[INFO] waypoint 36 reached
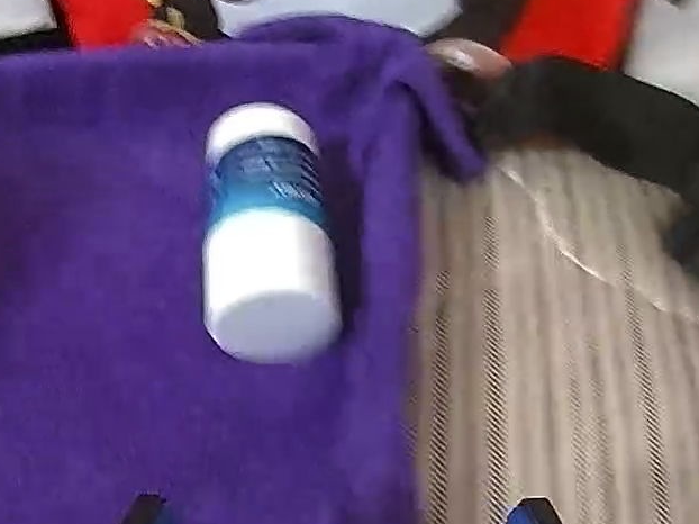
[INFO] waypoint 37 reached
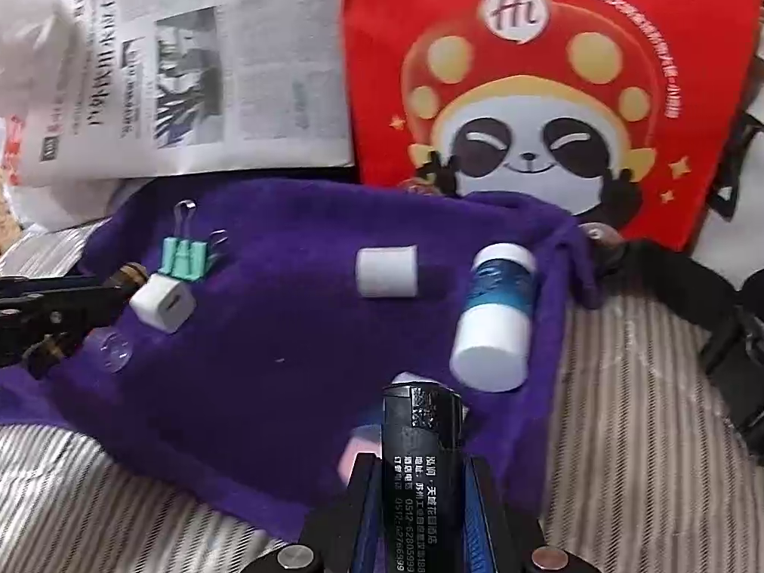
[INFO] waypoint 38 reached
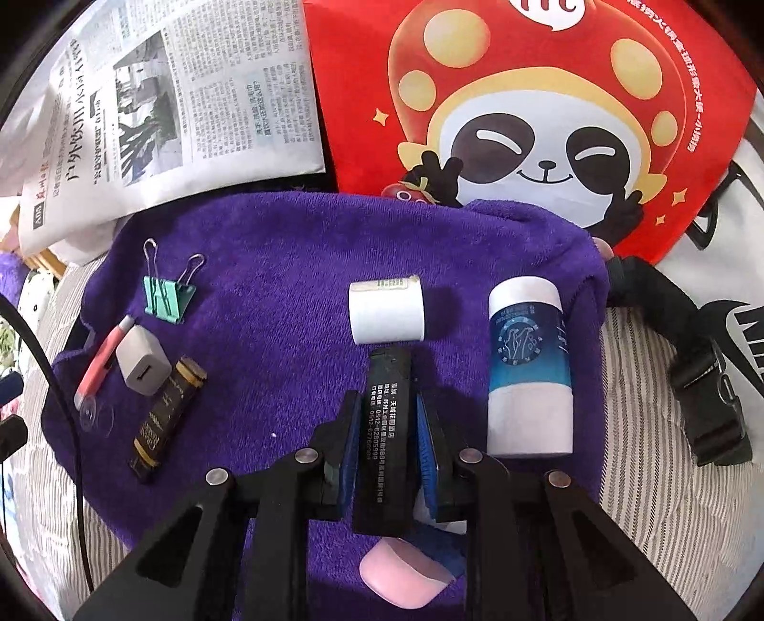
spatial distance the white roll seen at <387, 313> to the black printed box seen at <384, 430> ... 1.9 inches
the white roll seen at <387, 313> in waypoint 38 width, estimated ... 1.2 inches
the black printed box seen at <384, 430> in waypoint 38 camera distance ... 4.3 inches
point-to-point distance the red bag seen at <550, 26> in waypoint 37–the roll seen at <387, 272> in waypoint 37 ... 6.4 inches
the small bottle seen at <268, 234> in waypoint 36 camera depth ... 7.3 inches
